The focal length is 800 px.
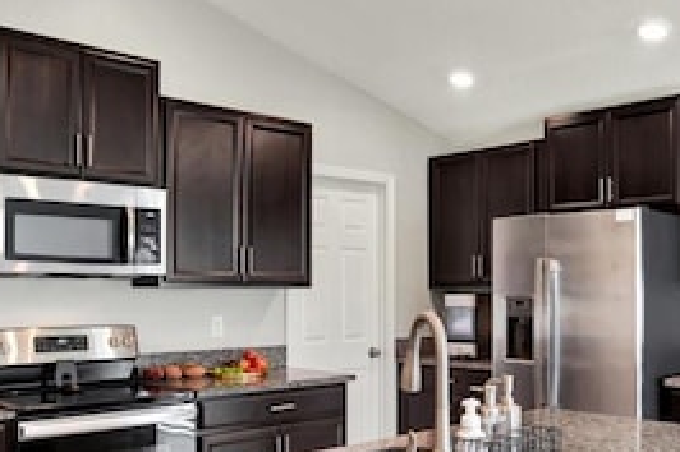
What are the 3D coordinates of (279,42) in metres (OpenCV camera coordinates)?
(-0.33, -1.04, 4.78)

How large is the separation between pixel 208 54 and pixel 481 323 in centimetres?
235

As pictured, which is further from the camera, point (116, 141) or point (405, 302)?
point (405, 302)

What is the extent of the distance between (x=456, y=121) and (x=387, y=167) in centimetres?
58

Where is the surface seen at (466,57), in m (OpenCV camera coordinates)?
(0.72, -0.93, 4.53)

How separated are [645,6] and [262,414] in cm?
258

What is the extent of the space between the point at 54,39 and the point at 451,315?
113 inches

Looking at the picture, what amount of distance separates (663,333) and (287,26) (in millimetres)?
2597

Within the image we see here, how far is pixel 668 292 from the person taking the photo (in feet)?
12.7

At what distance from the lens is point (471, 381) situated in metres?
4.74

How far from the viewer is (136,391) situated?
366cm

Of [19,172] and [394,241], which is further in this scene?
[394,241]

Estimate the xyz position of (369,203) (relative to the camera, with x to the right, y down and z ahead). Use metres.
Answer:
(0.21, -0.14, 5.27)

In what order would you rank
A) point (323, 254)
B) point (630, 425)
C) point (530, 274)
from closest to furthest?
point (630, 425) < point (530, 274) < point (323, 254)

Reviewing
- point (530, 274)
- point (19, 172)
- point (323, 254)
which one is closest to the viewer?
point (19, 172)

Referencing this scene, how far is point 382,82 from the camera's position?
504cm

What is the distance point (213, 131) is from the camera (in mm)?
4089

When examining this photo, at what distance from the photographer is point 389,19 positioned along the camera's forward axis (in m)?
4.29

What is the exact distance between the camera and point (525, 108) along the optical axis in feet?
16.5

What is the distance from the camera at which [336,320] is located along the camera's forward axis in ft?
16.4

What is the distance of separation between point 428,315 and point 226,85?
3186mm

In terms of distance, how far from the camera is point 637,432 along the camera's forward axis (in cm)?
224

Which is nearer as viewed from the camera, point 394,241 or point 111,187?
point 111,187
